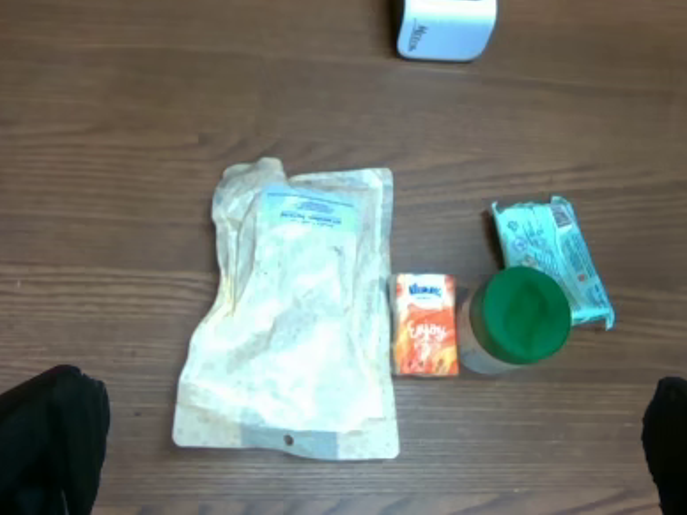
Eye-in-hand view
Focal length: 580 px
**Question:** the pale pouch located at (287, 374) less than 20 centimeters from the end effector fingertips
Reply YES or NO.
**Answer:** NO

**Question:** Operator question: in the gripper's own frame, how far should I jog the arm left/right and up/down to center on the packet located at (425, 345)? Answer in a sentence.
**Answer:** The gripper should go 4.1 centimeters right and 21.7 centimeters down.

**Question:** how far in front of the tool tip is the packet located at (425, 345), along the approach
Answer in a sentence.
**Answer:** I'd say 26.8 centimeters.

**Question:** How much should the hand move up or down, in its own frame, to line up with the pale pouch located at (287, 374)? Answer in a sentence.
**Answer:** You'd move 21.8 centimeters down.

